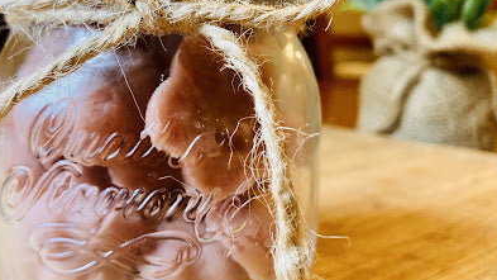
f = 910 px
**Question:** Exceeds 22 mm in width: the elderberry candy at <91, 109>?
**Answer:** Yes

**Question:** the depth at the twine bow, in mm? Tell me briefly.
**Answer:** Relative to the camera, the twine bow sits at a depth of 209 mm.

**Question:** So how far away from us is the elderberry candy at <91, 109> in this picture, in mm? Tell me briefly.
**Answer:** The elderberry candy at <91, 109> has a depth from the camera of 221 mm.

